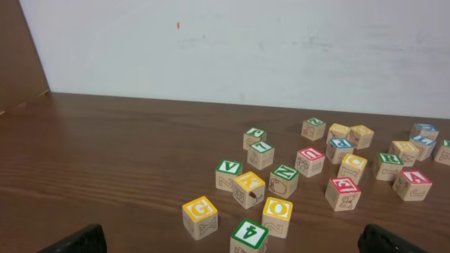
(1) From the viewpoint of someone looking back toward the camera, is the cube located at (411, 186) left of the wooden block located at (278, 207)?
A) no
B) yes
Solution: B
(2) So that the arms' paths don't cross, which object should the right-hand arm in the image handle, the cube located at (411, 186) or the wooden block located at (278, 207)?
A) the cube
B) the wooden block
Solution: A
